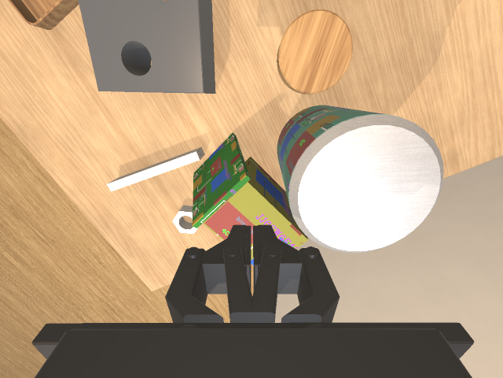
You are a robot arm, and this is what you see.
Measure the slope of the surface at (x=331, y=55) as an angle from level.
About 0 deg
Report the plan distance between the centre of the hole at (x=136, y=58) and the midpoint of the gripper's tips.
About 4.7 inches
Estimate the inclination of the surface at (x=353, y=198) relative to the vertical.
About 90 deg
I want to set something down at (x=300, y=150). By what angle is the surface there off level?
About 89 deg
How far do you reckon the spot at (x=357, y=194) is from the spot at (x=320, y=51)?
About 4.4 inches
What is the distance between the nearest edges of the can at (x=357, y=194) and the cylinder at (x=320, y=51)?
About 0.4 inches
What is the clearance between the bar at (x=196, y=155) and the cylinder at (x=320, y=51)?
About 3.7 inches
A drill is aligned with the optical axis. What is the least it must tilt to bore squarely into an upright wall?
About 67 deg
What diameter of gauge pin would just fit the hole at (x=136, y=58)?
About 0.8 inches
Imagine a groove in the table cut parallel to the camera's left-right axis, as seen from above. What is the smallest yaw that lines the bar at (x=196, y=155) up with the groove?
About 20 deg
